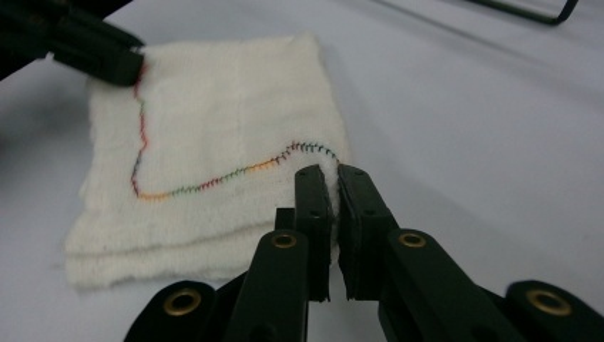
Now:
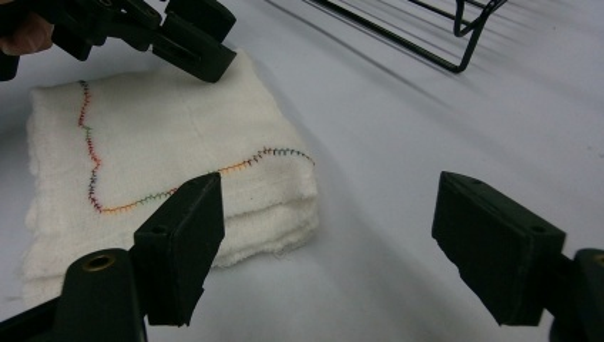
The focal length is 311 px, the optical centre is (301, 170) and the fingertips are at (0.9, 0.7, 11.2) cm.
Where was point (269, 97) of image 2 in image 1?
[324, 85]
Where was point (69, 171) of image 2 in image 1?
[119, 147]
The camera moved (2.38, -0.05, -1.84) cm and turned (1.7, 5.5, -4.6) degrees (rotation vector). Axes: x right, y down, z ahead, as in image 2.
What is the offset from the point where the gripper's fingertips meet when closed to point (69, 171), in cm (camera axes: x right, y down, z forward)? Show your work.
Match in image 1: (119, 147)
Lens distortion: too large to triangulate
Estimated depth ≈ 16.6 cm
Right of the camera = (x - centre x) * depth / focal length = (69 - 301) * 16.6 / 311 = -12.4 cm
Down from the camera = (y - centre y) * depth / focal length = (171 - 170) * 16.6 / 311 = 0.1 cm
From the fingertips = (right, down, depth) - fingertips = (-12.4, 0.1, 16.6) - (0.9, 0.7, 11.2) = (-13.3, -0.6, 5.4) cm
If I closed now, would that point be between the fingertips? no
